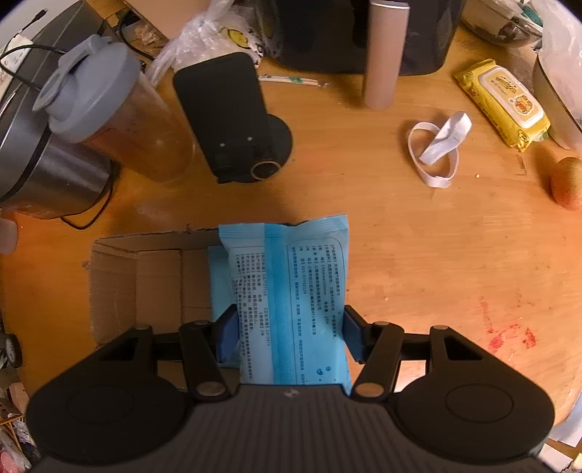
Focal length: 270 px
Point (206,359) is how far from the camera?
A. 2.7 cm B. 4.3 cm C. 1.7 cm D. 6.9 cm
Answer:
D
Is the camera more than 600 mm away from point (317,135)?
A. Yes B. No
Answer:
B
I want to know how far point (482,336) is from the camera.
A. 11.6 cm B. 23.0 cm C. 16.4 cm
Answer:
B
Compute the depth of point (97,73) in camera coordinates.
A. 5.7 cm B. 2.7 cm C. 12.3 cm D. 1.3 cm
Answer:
C
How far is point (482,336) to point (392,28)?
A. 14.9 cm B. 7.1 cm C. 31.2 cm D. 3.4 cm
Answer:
C
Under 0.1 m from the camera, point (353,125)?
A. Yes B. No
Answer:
B
